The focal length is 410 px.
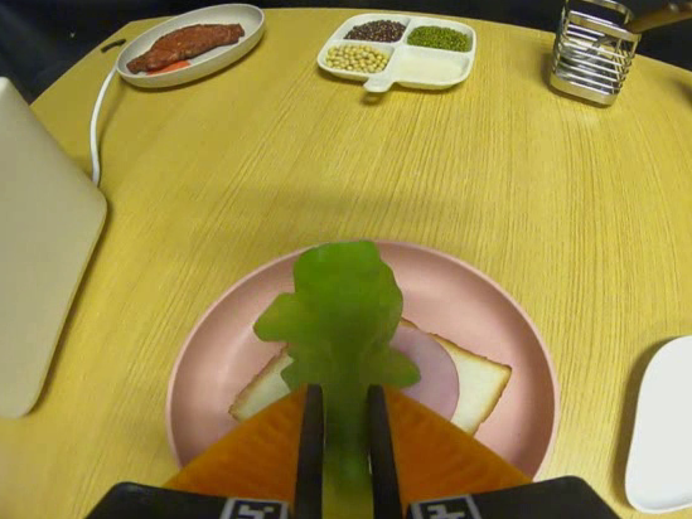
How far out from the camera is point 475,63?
0.41 m

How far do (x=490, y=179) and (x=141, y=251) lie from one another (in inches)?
11.02

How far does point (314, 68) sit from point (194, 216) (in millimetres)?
249

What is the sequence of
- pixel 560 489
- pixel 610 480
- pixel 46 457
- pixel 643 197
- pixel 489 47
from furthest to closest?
1. pixel 489 47
2. pixel 643 197
3. pixel 46 457
4. pixel 610 480
5. pixel 560 489

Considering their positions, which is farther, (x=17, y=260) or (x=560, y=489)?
(x=17, y=260)

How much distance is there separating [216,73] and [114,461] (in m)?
0.47

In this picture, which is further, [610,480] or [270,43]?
[270,43]

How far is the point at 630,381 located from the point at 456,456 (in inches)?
7.24

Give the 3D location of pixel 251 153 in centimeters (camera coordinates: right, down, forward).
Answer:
(-8.3, -10.6, 34.5)

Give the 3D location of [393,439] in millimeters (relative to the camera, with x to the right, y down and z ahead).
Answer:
(14, 61, 111)

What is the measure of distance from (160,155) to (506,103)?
344mm

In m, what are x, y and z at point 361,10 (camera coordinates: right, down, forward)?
(0.021, -0.412, 0.498)

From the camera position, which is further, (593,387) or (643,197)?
(643,197)

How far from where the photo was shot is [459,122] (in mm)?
347

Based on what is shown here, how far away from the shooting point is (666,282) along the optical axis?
238 millimetres

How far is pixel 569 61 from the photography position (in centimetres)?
33.3

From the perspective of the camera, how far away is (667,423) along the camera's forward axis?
0.587ft

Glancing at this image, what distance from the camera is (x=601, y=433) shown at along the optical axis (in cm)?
18.9

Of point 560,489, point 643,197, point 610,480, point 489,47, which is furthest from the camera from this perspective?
point 489,47

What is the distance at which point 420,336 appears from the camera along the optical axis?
0.20m

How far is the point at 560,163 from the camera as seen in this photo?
0.31 meters

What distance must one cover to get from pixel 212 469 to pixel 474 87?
42.6cm

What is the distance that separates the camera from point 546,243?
269mm
